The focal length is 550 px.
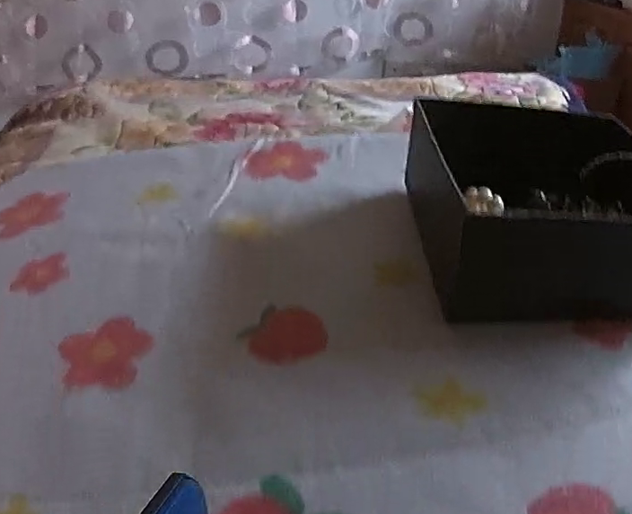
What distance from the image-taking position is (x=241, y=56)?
193.7 cm

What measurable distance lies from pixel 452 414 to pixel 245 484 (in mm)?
77

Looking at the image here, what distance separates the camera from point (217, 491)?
0.163 m

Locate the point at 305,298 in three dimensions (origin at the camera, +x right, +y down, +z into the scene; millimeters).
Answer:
(-5, 18, 241)

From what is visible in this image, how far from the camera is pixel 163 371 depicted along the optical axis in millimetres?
206

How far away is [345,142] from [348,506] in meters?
0.269

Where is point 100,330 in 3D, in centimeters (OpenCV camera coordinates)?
(-9.5, 2.9, 22.7)

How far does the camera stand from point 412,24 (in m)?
1.949

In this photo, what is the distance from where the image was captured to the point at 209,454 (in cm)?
17.5

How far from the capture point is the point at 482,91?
1.268m

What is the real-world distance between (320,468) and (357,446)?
1.5 centimetres

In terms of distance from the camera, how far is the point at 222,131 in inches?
42.50

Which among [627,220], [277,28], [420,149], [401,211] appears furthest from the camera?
[277,28]

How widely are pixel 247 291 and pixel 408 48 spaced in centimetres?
197.5

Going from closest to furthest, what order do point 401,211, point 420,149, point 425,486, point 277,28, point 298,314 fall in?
point 425,486
point 298,314
point 420,149
point 401,211
point 277,28

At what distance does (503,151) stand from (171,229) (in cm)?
18.9

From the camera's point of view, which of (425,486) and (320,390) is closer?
(425,486)

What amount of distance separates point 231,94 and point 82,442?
3.857 feet

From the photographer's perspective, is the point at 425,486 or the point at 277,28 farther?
the point at 277,28

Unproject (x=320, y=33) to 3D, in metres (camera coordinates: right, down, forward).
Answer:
(-0.014, -0.825, 1.934)

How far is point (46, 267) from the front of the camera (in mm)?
267

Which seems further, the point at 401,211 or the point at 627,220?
the point at 401,211

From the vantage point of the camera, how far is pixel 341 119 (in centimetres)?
112.9
